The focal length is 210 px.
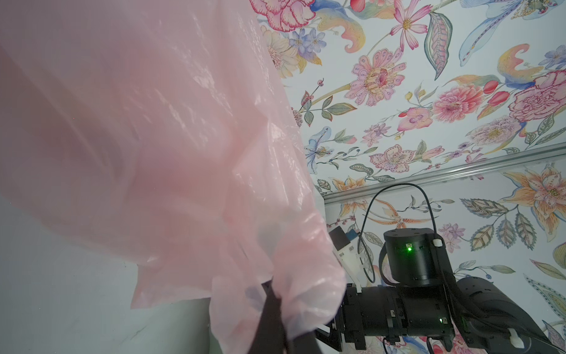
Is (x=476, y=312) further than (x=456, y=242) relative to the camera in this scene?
No

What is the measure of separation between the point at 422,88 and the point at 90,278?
0.701 meters

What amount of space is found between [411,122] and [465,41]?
0.223m

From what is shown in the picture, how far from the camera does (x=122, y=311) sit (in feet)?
0.603

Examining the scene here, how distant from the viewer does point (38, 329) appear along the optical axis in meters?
0.141

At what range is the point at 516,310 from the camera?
230 mm

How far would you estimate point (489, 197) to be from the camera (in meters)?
0.717

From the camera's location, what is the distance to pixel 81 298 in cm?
16.2

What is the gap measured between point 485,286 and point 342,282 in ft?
1.030

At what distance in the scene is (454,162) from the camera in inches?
30.04

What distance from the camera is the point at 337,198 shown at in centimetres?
95.5

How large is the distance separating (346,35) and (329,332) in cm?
50.7

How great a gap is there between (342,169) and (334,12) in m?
0.524

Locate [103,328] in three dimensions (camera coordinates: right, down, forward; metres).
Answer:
(-0.144, 0.113, 0.171)

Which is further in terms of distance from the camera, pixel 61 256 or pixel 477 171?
pixel 477 171

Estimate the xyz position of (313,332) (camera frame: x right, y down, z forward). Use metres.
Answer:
(0.010, 0.048, 0.071)

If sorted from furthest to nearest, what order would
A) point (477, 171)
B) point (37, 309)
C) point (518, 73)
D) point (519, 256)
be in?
1. point (477, 171)
2. point (519, 256)
3. point (518, 73)
4. point (37, 309)

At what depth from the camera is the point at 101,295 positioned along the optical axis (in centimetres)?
17.3

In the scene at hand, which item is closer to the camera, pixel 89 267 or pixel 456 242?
pixel 89 267

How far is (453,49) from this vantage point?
45.5 centimetres

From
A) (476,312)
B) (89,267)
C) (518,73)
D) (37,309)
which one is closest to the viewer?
(37,309)

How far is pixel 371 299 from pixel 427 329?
6.8 cm

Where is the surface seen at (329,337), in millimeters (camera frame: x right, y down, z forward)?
(60, 192, 271)
